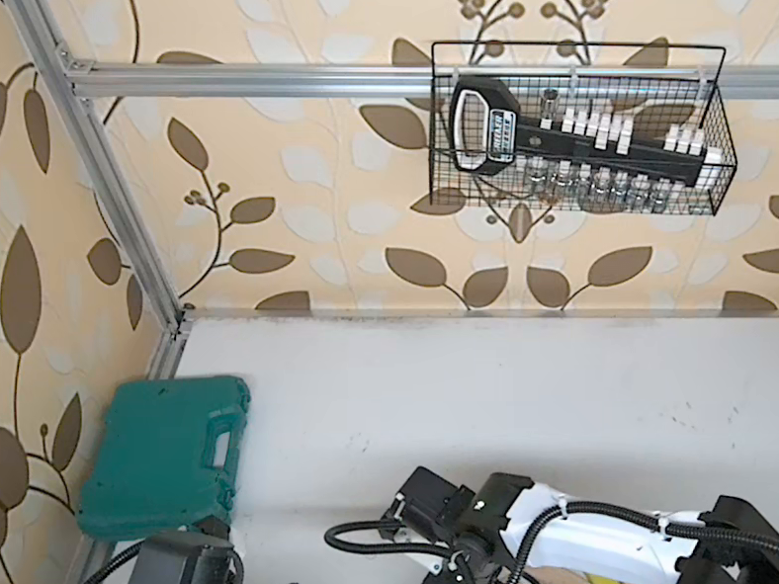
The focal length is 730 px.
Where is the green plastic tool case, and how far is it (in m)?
(166, 457), 1.001 m
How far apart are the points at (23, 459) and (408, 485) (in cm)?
50.8
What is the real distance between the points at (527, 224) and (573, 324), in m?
0.199
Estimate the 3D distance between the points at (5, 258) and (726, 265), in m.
1.016
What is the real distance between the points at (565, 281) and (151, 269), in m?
0.676
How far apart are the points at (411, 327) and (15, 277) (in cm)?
56.9
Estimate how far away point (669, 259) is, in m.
1.181
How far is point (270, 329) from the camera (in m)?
1.225
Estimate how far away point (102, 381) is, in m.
1.075
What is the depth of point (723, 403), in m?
1.104
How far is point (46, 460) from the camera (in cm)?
93.1
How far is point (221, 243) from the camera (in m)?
1.156
